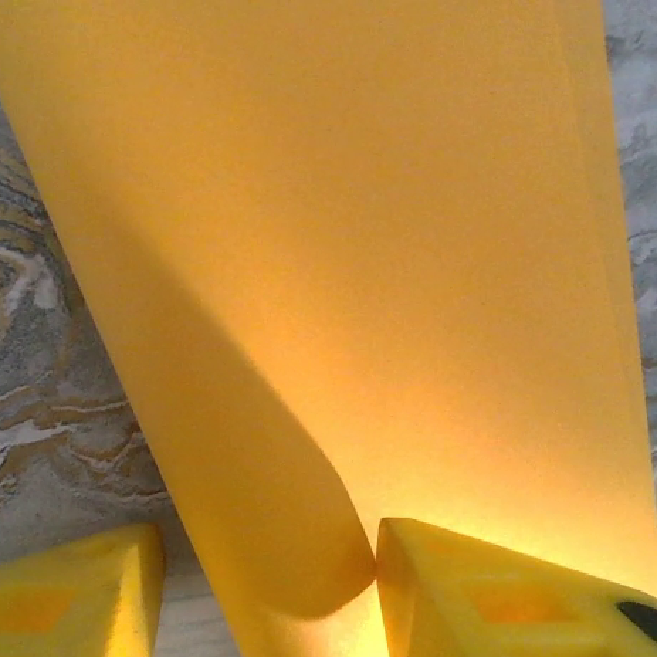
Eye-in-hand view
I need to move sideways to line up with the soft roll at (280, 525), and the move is 0.2 centimetres to the right.
